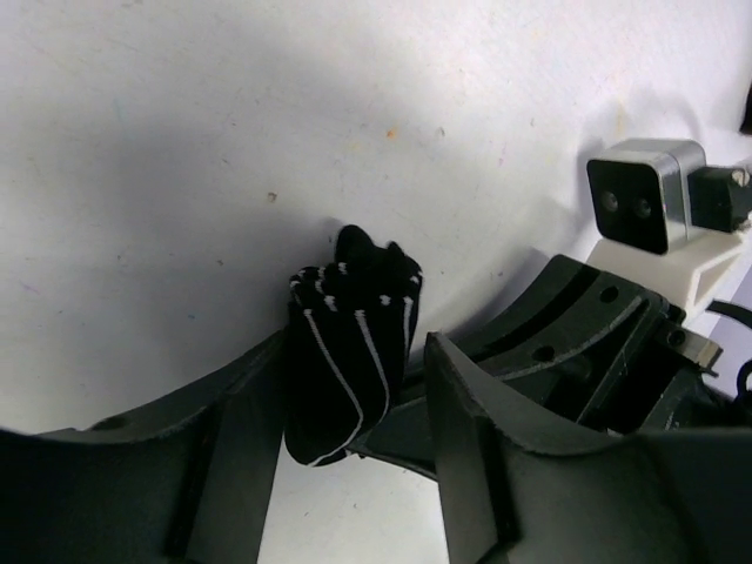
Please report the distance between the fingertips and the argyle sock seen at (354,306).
27mm
